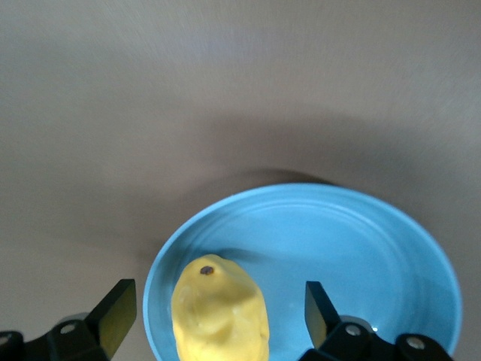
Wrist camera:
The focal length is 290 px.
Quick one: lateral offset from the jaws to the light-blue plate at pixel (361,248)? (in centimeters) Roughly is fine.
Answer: right by 9 cm
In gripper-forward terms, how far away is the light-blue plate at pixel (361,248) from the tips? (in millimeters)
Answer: 24 mm
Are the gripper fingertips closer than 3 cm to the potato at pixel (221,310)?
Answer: yes
